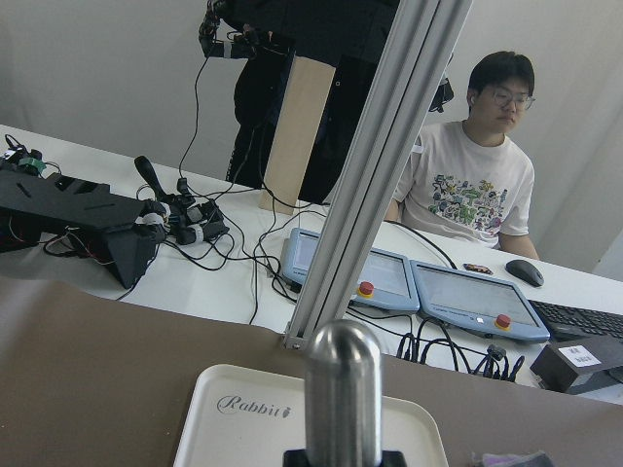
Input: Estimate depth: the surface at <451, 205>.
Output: About 160.1 cm.
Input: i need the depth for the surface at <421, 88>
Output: It's about 46.4 cm away.
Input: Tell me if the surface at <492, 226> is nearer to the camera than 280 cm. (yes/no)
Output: Yes.
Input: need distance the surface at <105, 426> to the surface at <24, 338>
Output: roughly 15.8 cm
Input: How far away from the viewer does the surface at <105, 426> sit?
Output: 46.5 cm.
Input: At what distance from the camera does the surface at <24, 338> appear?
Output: Approximately 52.7 cm.
